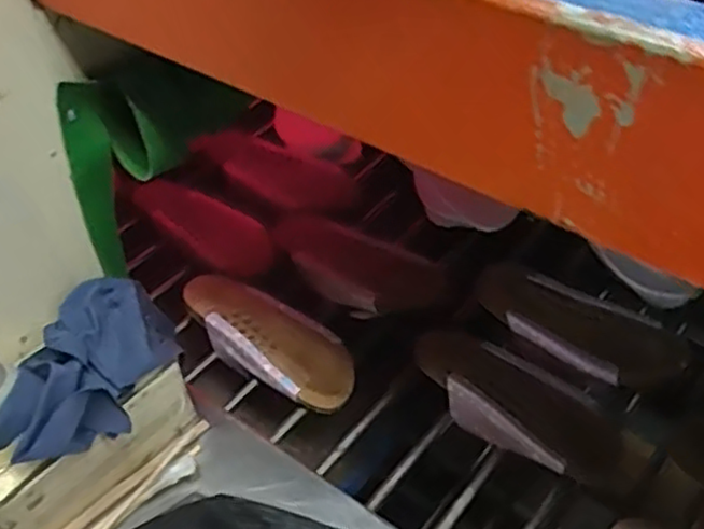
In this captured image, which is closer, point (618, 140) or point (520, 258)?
point (618, 140)

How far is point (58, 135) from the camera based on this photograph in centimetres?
63.8

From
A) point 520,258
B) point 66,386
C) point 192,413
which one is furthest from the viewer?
point 520,258

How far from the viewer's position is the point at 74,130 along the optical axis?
0.644m

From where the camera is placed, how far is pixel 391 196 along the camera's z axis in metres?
1.077

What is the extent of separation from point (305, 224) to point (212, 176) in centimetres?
26.5

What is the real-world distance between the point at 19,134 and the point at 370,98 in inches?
13.14

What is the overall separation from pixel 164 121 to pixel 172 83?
3.4 centimetres

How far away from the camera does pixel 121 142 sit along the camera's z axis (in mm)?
656

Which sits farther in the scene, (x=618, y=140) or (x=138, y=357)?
(x=138, y=357)

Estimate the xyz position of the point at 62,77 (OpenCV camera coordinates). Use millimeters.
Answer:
(-234, -151, 616)

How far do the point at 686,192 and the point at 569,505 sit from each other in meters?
0.816

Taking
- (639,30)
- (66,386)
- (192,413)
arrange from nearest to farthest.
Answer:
(639,30) < (66,386) < (192,413)

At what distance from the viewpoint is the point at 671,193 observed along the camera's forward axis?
0.309 m

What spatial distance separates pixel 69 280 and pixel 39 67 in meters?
0.191

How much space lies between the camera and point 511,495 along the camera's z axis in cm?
96.2

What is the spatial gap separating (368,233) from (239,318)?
0.226 meters

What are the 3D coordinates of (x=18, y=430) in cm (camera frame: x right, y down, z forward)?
(-26.5, 13.2, 59.2)

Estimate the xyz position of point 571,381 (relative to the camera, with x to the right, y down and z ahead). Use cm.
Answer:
(23.2, 12.4, 78.7)

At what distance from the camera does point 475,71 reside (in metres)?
0.744

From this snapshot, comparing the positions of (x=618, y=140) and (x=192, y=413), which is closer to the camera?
(x=618, y=140)

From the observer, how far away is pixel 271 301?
2.864 ft

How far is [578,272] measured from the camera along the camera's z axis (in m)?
0.971
